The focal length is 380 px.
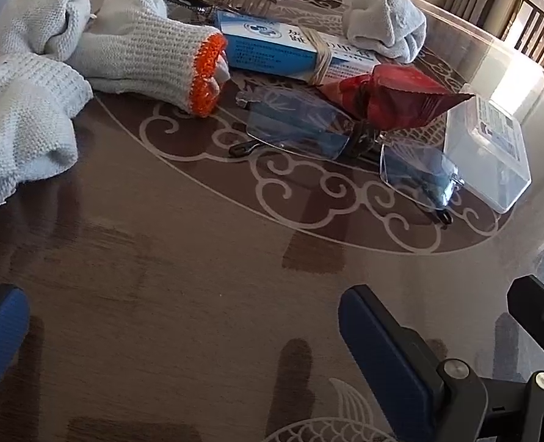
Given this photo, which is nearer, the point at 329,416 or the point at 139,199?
the point at 329,416

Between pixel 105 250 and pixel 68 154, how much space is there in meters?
0.040

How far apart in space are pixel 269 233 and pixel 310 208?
0.086 feet

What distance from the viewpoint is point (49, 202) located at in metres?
0.133

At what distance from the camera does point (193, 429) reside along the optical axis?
10.5 cm

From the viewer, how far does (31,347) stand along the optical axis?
0.101m

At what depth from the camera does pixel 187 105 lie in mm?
171

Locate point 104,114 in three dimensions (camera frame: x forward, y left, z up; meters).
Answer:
(0.170, 0.084, 0.054)

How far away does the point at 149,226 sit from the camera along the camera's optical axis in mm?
142

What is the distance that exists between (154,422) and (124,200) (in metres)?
0.089

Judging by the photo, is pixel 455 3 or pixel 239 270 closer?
pixel 239 270

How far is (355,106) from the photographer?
0.205 metres

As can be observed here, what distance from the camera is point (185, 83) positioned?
0.529 feet

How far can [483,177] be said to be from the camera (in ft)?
0.701

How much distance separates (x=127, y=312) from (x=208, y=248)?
4.1 centimetres

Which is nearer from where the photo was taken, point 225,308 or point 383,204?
point 225,308

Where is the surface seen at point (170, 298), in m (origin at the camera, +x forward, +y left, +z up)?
(0.129, 0.035, -0.028)

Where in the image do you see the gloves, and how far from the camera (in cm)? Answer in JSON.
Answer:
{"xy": [142, 51], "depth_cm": 16.2}
